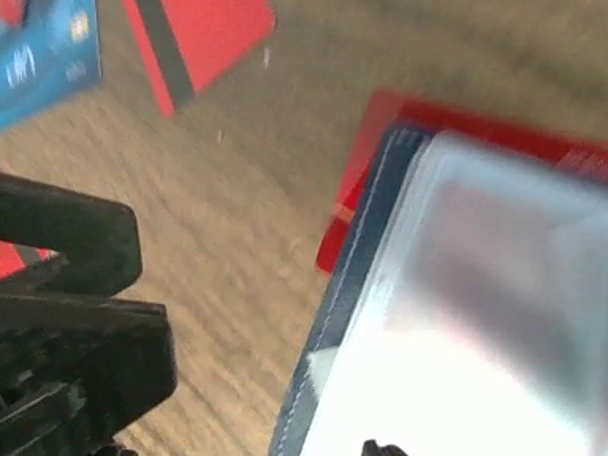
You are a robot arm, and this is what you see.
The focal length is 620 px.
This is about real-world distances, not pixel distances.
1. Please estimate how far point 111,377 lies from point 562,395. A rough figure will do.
10 centimetres.
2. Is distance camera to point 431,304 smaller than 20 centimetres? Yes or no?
Yes.
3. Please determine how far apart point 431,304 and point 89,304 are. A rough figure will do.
9 centimetres.
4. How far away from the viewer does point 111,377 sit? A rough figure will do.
9 centimetres.
